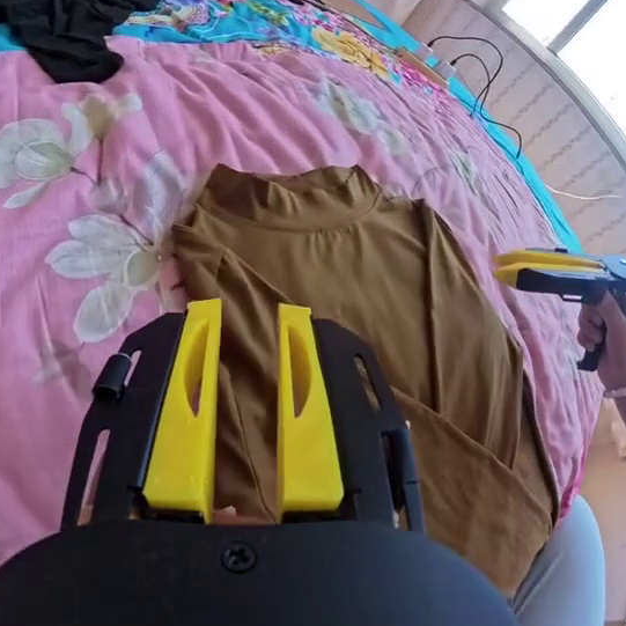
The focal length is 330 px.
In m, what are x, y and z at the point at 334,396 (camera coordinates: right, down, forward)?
(0.006, 0.022, 0.086)

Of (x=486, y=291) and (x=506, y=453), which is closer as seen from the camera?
(x=506, y=453)

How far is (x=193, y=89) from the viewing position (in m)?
0.262

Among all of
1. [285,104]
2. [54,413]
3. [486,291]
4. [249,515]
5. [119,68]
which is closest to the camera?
[54,413]

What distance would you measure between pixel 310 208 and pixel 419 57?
83.6 centimetres

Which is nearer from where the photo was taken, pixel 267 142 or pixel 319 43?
pixel 267 142

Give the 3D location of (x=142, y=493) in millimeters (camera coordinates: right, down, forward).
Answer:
(-35, 39, 57)

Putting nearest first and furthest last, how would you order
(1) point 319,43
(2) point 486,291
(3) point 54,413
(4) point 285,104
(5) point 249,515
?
1. (3) point 54,413
2. (5) point 249,515
3. (4) point 285,104
4. (2) point 486,291
5. (1) point 319,43

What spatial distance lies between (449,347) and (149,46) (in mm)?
474

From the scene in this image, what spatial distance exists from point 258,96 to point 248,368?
0.923 ft

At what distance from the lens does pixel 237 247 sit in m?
0.231

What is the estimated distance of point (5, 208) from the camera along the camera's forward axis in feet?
0.479

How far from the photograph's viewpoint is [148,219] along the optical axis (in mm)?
204

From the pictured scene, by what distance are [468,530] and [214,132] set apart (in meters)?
0.413

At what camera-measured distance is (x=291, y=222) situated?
10.34 inches

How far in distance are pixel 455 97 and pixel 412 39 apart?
15.71 inches

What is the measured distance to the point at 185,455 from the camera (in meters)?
0.065

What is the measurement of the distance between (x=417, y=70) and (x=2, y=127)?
3.126 feet

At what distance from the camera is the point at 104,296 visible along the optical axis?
6.70 inches

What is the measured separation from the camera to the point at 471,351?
0.300 metres

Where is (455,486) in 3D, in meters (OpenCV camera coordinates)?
(0.125, 0.144, 0.244)

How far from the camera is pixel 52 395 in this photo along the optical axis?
13.5 cm

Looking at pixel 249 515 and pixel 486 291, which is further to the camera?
pixel 486 291
